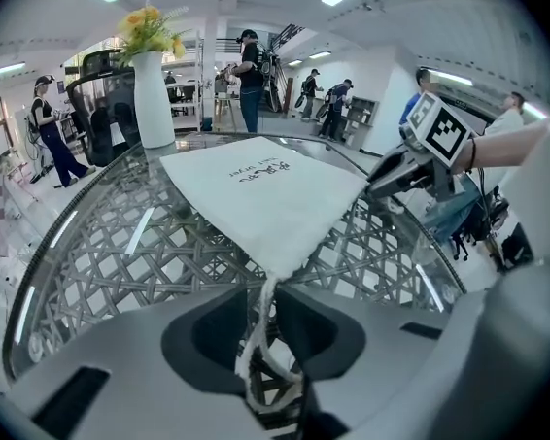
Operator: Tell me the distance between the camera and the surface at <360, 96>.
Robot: Close to 284 cm.
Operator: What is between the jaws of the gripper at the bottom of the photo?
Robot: A pale cord is between the jaws.
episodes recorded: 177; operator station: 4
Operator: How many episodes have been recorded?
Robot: 177 episodes
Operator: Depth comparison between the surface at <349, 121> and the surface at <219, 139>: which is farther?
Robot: The surface at <349, 121> lies farther out.
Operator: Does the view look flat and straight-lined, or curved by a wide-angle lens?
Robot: It looks strongly curved, as if taken through a wide-angle fisheye lens.
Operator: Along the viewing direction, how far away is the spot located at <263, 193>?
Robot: Roughly 19 cm.
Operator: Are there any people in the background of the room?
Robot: Yes, several people are standing in the background.
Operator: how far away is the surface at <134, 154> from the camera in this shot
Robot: Roughly 24 cm from the viewpoint.
